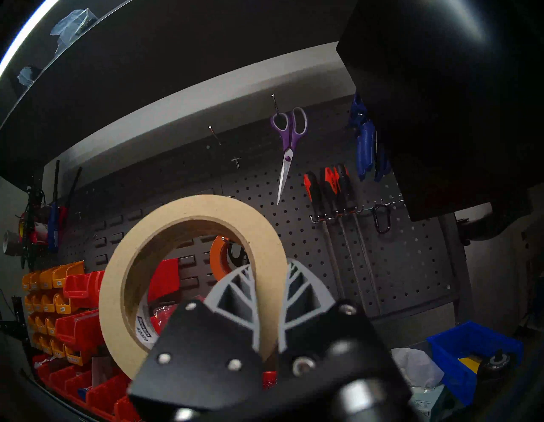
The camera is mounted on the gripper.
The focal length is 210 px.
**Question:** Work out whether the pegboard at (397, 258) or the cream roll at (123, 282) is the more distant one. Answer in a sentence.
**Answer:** Between the pegboard at (397, 258) and the cream roll at (123, 282), the one lying at greater depth is the pegboard.

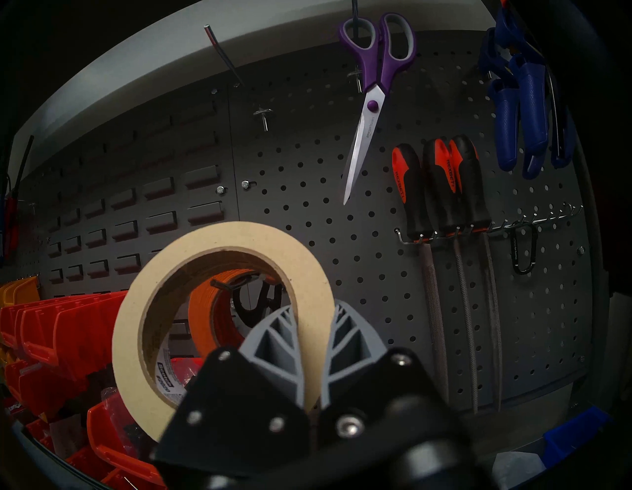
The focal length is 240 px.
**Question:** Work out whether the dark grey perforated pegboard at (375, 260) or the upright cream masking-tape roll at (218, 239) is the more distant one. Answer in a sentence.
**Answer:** Between the dark grey perforated pegboard at (375, 260) and the upright cream masking-tape roll at (218, 239), the one lying at greater depth is the dark grey perforated pegboard.

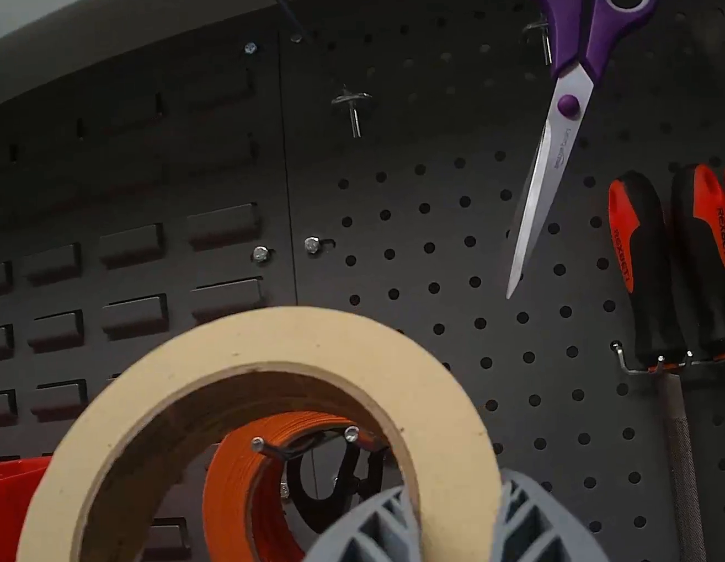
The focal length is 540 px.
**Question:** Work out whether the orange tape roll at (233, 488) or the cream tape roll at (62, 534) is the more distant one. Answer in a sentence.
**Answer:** Between the orange tape roll at (233, 488) and the cream tape roll at (62, 534), the one lying at greater depth is the orange tape roll.

